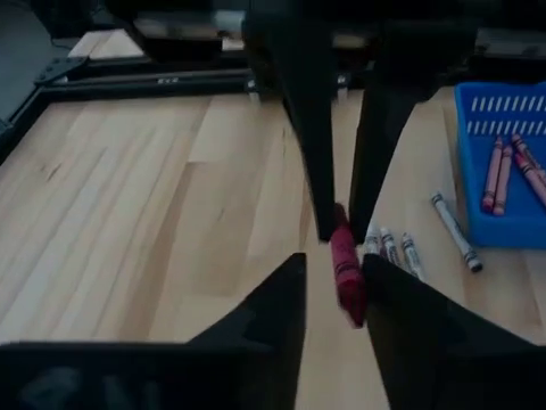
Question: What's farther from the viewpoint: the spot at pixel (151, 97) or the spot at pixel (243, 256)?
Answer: The spot at pixel (151, 97).

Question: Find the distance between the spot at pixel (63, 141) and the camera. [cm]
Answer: 48.1 centimeters.

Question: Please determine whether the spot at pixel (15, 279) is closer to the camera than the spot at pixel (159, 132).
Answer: Yes.

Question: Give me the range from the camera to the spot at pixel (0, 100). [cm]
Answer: 225.2 centimeters.

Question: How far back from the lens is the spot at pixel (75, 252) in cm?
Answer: 36.9 centimeters.

